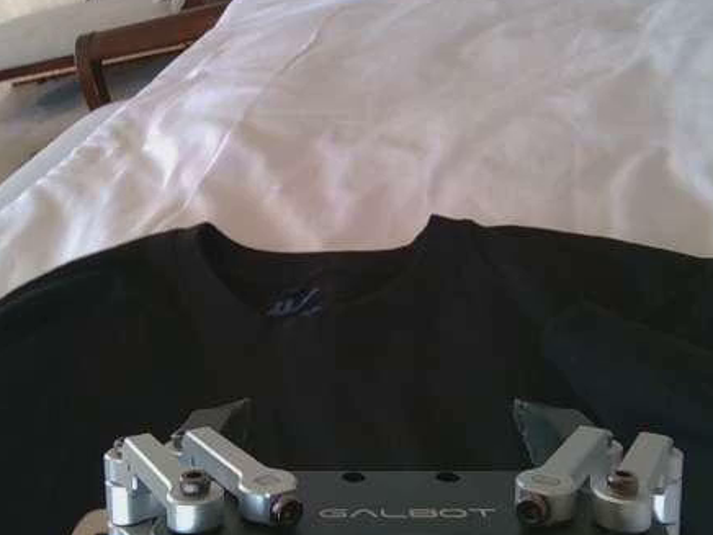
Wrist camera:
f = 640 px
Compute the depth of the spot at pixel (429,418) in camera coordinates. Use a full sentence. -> The spot at pixel (429,418) is at a depth of 29.9 centimetres.
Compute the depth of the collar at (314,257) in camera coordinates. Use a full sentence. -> The collar at (314,257) is at a depth of 41.6 centimetres.
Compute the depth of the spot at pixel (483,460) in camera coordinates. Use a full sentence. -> The spot at pixel (483,460) is at a depth of 27.4 centimetres.
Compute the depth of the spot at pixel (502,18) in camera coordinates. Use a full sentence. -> The spot at pixel (502,18) is at a depth of 70.8 centimetres.
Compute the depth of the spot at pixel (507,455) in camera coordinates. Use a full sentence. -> The spot at pixel (507,455) is at a depth of 27.2 centimetres.
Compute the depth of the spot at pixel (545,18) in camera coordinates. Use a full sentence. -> The spot at pixel (545,18) is at a depth of 67.4 centimetres.
